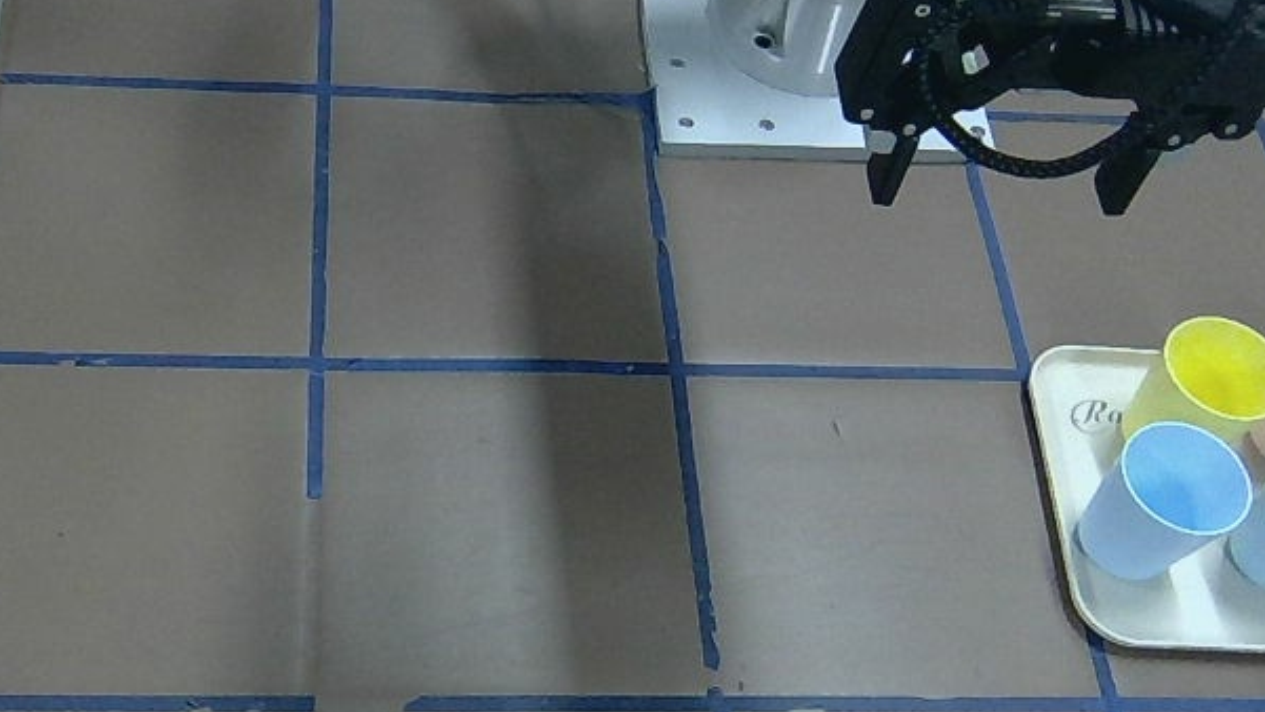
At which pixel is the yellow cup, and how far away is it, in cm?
(1215, 373), 93.7 cm
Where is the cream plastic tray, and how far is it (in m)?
(1082, 399), 0.981 m
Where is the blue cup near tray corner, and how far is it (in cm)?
(1171, 485), 90.5 cm
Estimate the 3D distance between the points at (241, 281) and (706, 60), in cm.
39.7
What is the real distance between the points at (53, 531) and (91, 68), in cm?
38.8
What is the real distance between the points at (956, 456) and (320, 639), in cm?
43.0
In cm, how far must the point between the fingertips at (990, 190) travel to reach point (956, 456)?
39.9
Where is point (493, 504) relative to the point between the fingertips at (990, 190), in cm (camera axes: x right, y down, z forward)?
-18.4, 13.0, 33.3
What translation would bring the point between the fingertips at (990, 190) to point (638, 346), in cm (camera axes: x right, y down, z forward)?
-8.3, 2.4, 40.3
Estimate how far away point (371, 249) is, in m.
1.020
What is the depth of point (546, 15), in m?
1.137
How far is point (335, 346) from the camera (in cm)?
98.0
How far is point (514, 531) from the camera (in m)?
0.911
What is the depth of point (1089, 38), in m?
0.417
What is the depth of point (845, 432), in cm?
95.8
